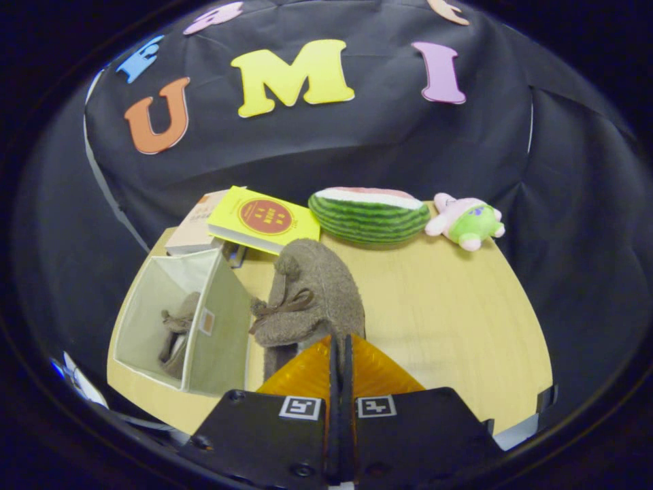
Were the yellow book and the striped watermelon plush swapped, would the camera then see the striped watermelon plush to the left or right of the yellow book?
left
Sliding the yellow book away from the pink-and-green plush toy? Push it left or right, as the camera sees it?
left
